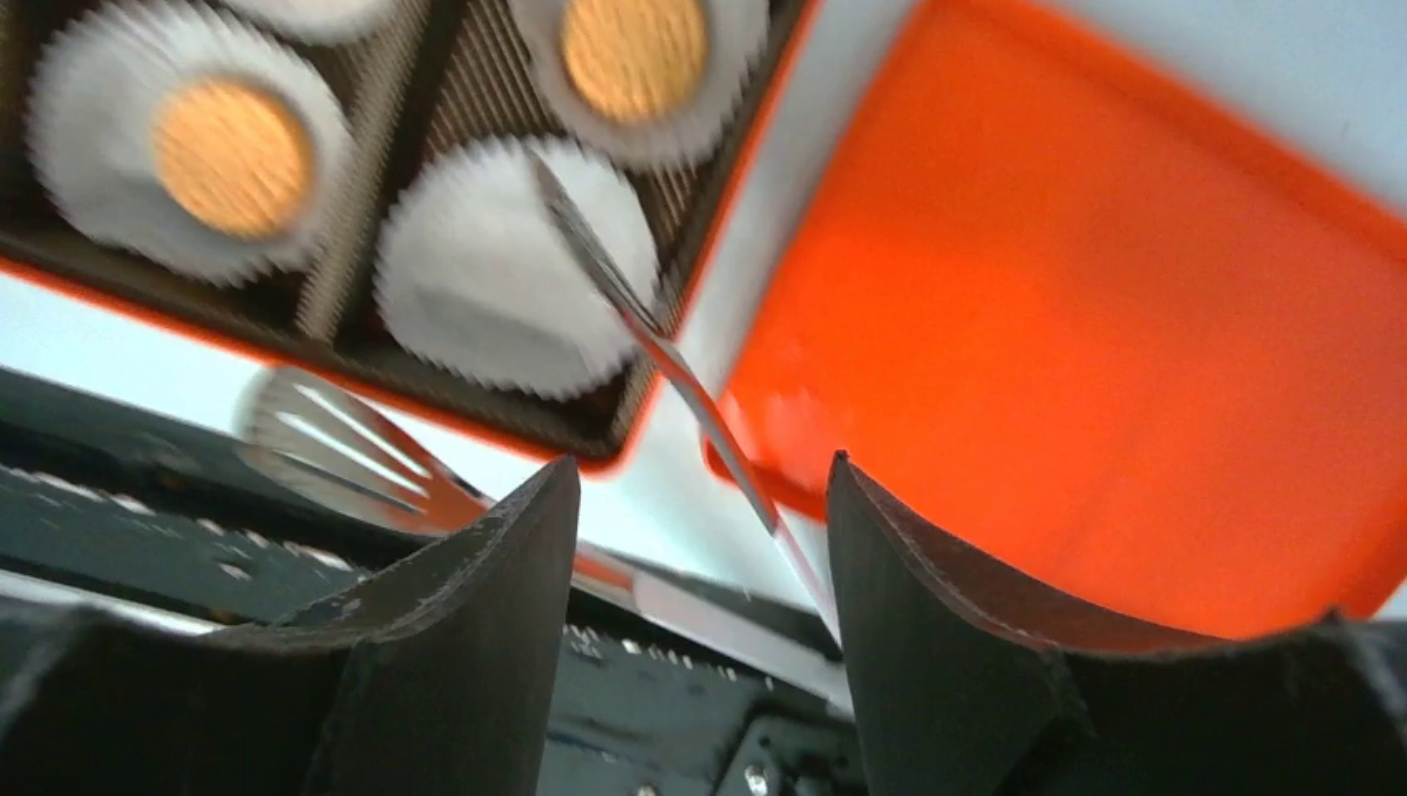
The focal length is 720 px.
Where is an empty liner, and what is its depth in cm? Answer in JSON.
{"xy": [498, 266], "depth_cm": 25.9}
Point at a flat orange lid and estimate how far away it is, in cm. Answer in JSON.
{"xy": [1079, 299], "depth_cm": 28.4}
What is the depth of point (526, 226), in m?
0.252
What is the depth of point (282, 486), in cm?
29.2
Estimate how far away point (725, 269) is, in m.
0.271
